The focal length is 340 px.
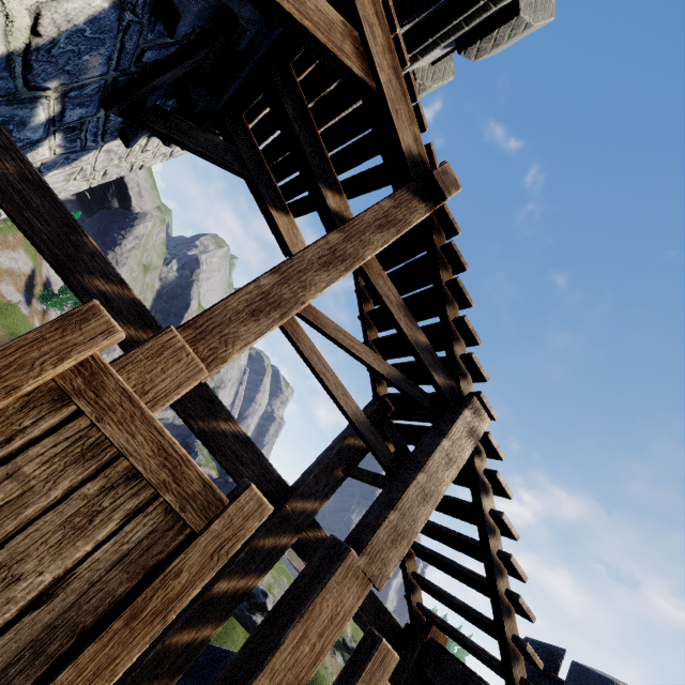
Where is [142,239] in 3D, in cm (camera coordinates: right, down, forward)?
(-4590, -2375, 7875)

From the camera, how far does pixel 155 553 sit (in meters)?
1.28

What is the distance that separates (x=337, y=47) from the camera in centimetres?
277

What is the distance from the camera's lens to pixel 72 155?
4953mm

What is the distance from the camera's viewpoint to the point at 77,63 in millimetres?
3102

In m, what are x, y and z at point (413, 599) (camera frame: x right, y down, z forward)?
(0.92, 3.33, 4.43)

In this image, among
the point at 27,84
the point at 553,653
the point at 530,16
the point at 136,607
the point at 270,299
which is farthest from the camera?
the point at 553,653

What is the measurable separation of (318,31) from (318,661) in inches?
178

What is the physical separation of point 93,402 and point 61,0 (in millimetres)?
3040

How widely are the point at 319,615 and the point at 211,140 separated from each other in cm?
543

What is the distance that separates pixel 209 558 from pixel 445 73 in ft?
38.6

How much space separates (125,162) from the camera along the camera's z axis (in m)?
6.38

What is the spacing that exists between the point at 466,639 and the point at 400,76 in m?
5.82

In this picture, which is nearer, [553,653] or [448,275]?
[448,275]

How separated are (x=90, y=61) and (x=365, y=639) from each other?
4969 mm

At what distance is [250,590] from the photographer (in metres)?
3.41

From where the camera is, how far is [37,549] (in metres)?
1.12

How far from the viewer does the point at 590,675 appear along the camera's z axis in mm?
10633

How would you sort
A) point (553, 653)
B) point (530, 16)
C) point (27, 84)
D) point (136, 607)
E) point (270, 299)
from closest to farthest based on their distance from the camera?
point (136, 607)
point (270, 299)
point (27, 84)
point (530, 16)
point (553, 653)

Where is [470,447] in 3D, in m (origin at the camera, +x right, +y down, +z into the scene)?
(1.20, 0.99, 3.21)

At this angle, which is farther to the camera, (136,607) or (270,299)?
(270,299)

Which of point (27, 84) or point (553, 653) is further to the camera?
point (553, 653)

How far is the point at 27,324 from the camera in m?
53.3
